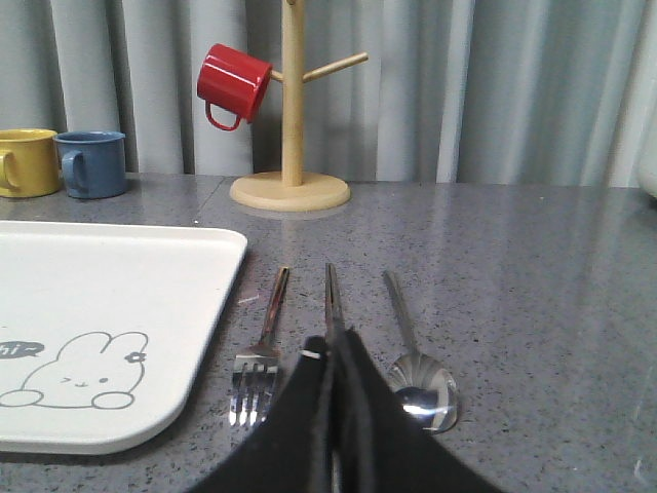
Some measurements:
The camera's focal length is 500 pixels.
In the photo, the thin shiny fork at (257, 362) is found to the left of the gripper.
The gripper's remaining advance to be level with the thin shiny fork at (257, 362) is 136 mm.
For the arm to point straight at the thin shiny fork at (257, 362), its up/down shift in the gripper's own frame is 91 mm down.
